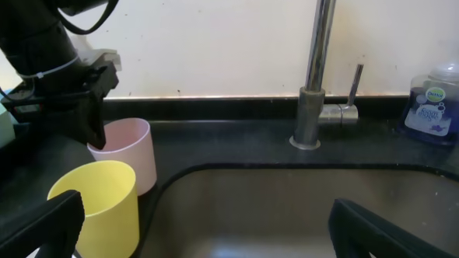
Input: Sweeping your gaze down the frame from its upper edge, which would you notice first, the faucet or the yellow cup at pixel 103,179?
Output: The faucet
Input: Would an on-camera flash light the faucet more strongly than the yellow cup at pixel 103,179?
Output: No
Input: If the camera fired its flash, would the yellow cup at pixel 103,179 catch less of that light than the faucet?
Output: No
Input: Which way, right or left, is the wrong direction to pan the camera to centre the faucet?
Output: Left
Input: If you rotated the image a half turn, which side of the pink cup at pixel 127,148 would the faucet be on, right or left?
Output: Left
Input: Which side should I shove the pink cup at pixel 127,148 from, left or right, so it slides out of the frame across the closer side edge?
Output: Right
